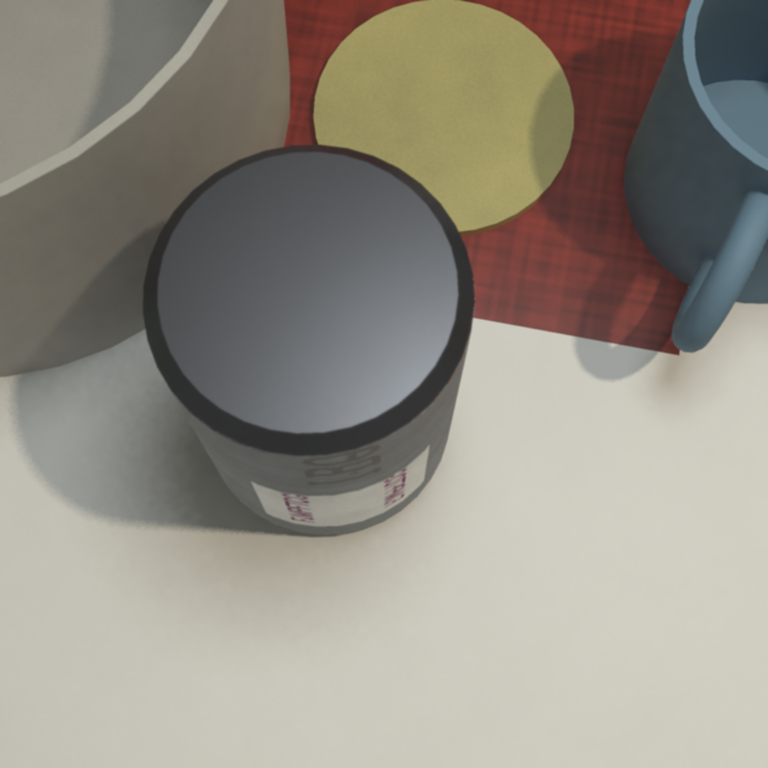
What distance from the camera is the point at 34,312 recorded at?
33.1 centimetres

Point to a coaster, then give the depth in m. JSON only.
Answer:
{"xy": [451, 107], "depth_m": 0.398}

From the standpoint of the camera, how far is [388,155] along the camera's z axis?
0.39 meters

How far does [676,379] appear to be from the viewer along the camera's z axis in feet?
1.23

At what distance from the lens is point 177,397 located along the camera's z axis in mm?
263

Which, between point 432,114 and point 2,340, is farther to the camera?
point 432,114

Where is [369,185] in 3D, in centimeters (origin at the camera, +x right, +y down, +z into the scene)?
(-0.3, -4.5, 27.3)

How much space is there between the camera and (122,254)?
325 millimetres

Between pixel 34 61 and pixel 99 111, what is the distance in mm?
29

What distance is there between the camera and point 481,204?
388 mm

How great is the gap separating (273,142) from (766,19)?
154mm

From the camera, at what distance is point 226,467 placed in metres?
0.30

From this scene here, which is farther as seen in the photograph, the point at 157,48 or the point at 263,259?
the point at 157,48

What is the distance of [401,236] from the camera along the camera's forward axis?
270 millimetres

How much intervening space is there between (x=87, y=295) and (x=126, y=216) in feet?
0.12

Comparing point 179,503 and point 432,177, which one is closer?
point 179,503

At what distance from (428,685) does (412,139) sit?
17.2cm

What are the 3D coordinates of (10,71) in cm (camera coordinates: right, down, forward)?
(-12.3, -10.3, 40.1)
